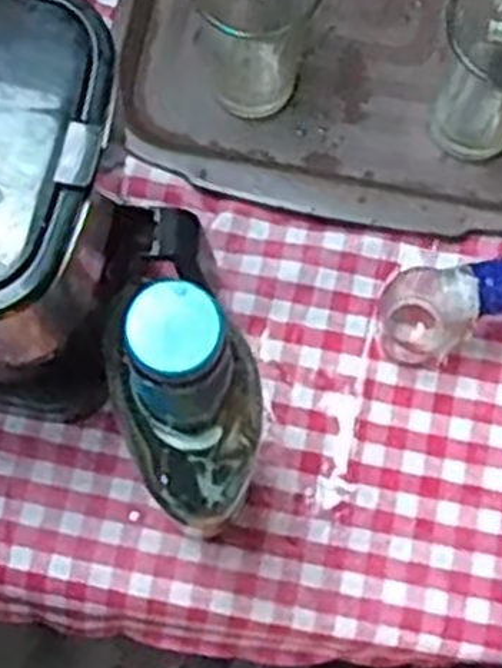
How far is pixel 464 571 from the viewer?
580 mm

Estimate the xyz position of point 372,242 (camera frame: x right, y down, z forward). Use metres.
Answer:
(0.072, -0.055, 0.618)

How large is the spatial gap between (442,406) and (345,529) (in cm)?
9.0

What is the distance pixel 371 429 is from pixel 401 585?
86mm

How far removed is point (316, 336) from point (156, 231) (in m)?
0.151

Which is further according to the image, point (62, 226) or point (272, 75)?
point (272, 75)

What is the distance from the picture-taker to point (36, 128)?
0.370 metres

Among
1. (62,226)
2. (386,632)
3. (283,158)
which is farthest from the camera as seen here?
(283,158)

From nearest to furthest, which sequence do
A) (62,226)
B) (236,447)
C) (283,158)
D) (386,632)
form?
(62,226)
(236,447)
(386,632)
(283,158)

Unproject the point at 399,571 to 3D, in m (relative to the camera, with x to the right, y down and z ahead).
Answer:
(0.081, 0.129, 0.580)

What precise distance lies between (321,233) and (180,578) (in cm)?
21.4

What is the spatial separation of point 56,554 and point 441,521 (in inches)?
8.42

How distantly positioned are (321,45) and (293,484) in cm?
27.4

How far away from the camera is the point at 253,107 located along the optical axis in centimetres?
63.8

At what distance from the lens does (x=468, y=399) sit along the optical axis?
0.602m

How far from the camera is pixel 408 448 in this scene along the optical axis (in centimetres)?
59.7

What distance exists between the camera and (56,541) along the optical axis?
578mm

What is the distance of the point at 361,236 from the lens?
24.32 inches

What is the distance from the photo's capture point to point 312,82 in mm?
645

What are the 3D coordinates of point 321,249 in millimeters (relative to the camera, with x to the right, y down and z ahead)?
(41, -50, 613)

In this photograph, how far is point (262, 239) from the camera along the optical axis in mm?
613

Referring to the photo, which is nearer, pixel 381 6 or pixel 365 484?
pixel 365 484

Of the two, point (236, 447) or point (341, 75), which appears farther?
point (341, 75)
